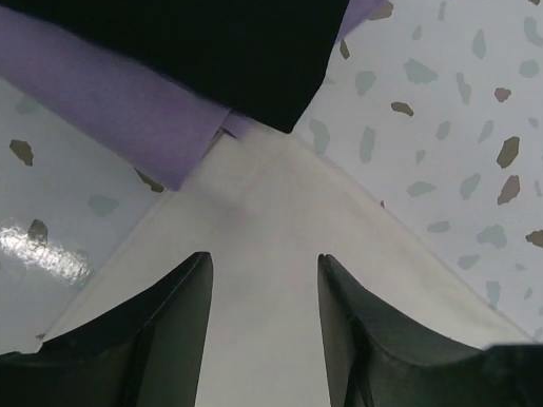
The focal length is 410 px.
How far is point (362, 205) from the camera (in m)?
0.224
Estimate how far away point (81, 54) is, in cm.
15.8
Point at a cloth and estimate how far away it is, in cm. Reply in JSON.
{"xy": [139, 113], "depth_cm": 16.6}
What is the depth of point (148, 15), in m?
0.154
